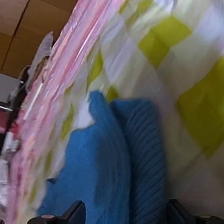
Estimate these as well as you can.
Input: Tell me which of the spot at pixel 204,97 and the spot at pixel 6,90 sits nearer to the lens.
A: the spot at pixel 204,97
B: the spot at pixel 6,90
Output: A
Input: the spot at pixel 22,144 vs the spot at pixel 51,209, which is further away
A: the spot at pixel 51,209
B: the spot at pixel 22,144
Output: B
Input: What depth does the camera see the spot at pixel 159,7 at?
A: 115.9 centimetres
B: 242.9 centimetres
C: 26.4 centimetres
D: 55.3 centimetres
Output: C
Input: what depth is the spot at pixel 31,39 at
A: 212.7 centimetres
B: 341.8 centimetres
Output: A
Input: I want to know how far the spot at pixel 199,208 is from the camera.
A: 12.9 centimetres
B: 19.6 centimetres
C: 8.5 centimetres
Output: A
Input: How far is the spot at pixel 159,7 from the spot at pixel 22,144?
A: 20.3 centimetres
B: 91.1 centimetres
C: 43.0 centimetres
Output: B
